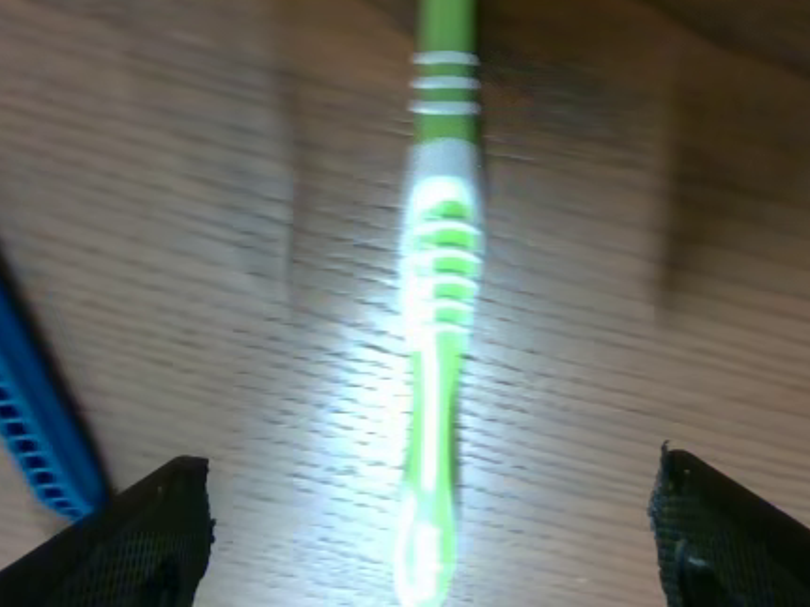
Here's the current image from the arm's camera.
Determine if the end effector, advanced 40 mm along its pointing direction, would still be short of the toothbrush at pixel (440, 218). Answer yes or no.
No
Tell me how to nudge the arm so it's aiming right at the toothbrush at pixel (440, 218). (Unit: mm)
Right: 4 mm, then up: 37 mm
